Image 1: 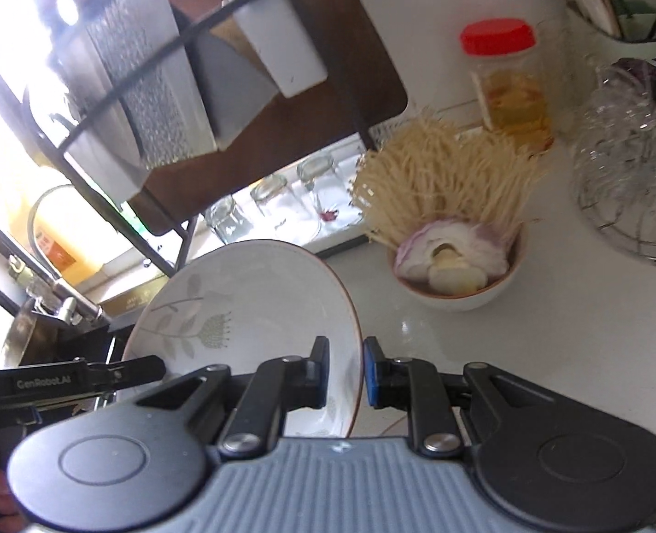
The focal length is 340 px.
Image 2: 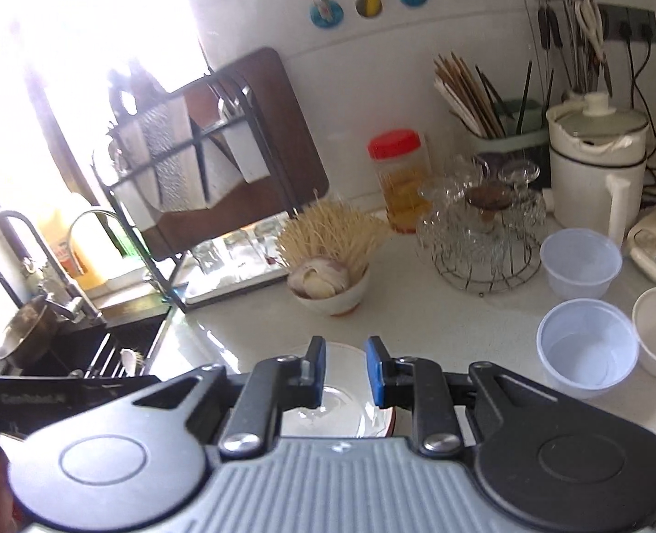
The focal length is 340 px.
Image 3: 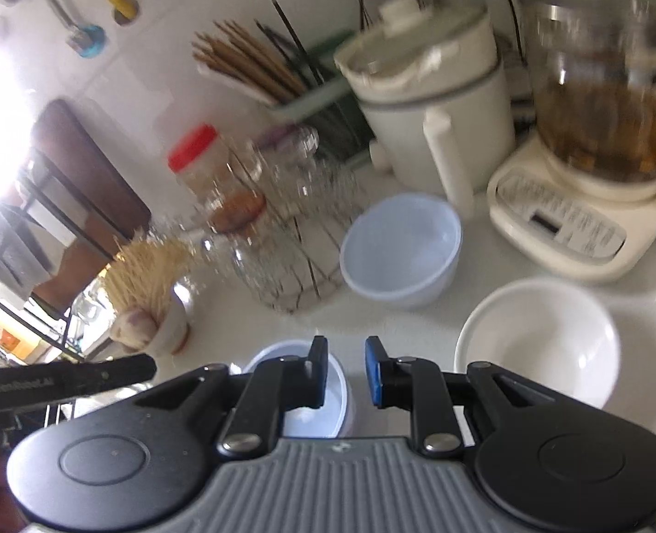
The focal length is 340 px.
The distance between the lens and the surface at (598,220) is 22.3 centimetres.
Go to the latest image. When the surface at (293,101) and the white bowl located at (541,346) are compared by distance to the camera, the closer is the white bowl located at (541,346).
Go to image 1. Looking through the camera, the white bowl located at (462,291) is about 23.5 centimetres away.
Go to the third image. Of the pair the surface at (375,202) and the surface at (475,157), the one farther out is the surface at (375,202).
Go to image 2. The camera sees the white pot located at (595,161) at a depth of 33.9 centimetres.
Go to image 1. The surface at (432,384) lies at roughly 8.0 centimetres from the camera.
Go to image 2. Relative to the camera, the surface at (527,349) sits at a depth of 33.5 centimetres.
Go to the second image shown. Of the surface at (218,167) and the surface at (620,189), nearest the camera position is the surface at (620,189).
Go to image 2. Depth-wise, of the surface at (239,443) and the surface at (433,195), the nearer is the surface at (239,443).
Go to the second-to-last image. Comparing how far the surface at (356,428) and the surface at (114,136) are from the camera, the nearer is the surface at (356,428).
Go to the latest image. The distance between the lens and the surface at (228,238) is 33.5 centimetres.
